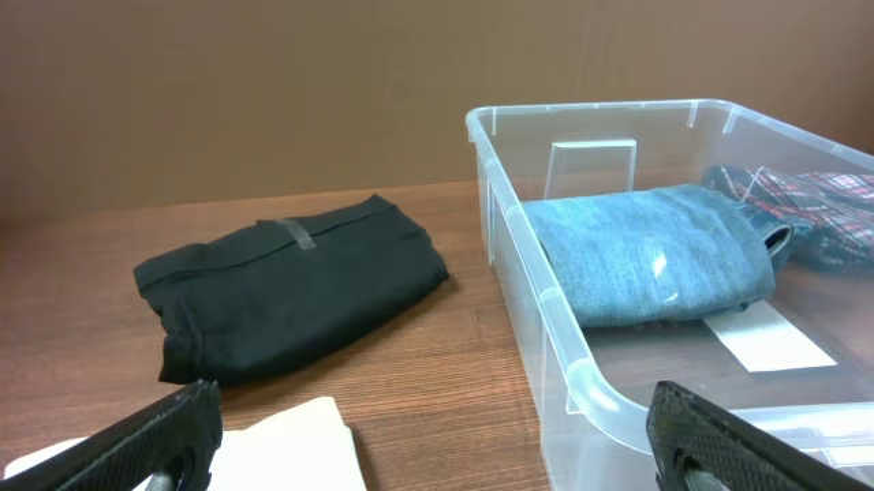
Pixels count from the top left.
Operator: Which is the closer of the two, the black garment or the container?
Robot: the black garment
